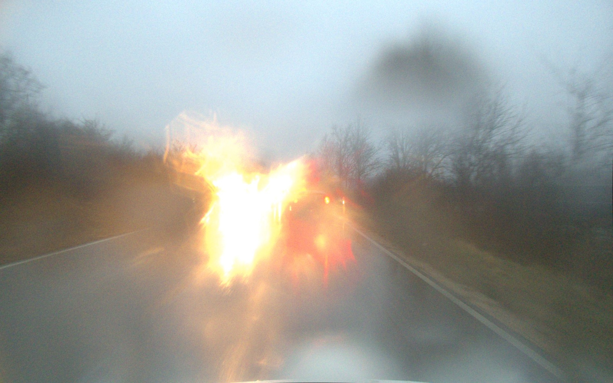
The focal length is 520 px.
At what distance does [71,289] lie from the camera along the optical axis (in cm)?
787

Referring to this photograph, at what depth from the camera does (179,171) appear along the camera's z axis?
4457 centimetres

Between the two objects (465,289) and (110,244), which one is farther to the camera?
(110,244)

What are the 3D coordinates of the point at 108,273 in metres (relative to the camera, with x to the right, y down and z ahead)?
(-3.60, 1.45, 9.16)

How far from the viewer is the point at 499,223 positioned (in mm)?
14764

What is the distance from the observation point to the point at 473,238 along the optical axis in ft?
53.9

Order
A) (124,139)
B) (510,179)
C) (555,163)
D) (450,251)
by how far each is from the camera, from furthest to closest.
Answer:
(124,139)
(510,179)
(450,251)
(555,163)

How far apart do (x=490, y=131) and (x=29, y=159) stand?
17.6m

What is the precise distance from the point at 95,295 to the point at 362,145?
44041mm

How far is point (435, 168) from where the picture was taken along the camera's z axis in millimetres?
26994

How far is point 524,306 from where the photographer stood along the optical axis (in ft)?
22.9

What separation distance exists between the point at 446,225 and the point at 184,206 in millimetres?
16234

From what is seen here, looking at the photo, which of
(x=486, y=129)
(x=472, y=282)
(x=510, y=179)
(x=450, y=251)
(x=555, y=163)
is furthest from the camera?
(x=486, y=129)

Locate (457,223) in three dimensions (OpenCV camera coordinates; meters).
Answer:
(5.51, 1.29, 19.52)

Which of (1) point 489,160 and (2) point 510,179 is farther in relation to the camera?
(1) point 489,160

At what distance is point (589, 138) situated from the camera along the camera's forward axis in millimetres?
12216

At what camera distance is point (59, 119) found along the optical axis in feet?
71.7

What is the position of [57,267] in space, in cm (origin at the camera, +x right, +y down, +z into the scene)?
(-482, 144, 977)

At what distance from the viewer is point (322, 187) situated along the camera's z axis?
706 inches

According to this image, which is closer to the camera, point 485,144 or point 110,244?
point 110,244

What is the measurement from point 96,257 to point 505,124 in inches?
579

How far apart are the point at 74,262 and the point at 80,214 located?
1140 centimetres

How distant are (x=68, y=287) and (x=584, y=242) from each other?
9.87 metres
